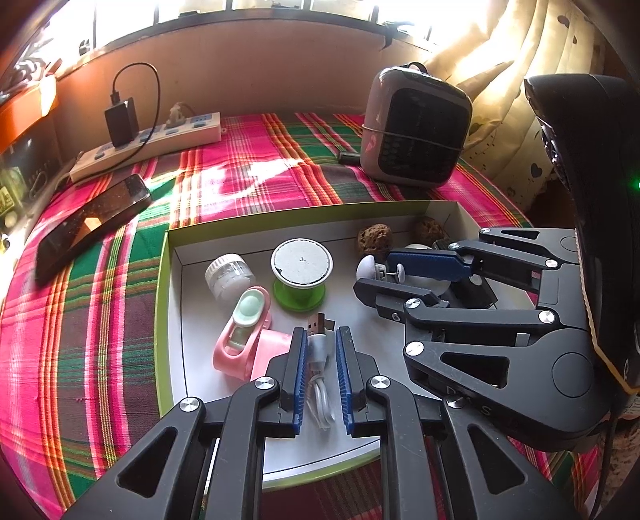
Please estimate how far point (256, 442) lies from point (447, 337). In centimeters, please. No need to be exact. Write numbers in words.

eight centimetres

camera to point (361, 116) longer than camera to point (247, 190)? (Y/N)

Y

Can you estimate how far point (193, 293) is from point (451, 185) (centimeters)? No need to be exact. Write numbers in words.

thirty-four centimetres

Camera-to-point (192, 309) range (centimeters)? No need to be exact. Write numbers in words.

fourteen centimetres

How far back from the lens is point (256, 442) (centimeters)? No need to be exact. Write numbers in words.

five centimetres

Distance of point (451, 185) from the lens (centimeters)? No need to be exact. Write numbers in words.

thirty centimetres

